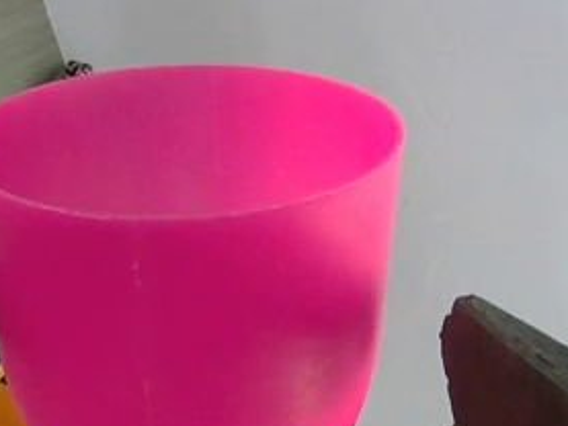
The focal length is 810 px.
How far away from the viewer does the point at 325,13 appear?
82.2 cm

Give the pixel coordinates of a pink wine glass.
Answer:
[183,300]

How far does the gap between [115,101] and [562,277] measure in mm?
799

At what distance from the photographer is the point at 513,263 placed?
892 mm

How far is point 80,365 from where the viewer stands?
129 millimetres

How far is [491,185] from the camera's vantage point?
0.859 metres

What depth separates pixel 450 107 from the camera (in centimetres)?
83.3

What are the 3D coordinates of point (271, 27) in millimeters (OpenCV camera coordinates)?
(-14, -195, 841)

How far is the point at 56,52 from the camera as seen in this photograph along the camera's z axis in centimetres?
83.6

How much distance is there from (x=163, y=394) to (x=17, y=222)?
0.036 metres

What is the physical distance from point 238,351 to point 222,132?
0.206ft

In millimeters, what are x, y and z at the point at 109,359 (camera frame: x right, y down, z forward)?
(-28, 23, 127)

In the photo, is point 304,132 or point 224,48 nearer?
point 304,132

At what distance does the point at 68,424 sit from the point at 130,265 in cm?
4.0

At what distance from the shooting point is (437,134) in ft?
2.777

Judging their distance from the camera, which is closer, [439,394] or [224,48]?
[224,48]

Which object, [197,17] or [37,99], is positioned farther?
[197,17]

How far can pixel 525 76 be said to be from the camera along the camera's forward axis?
806 millimetres
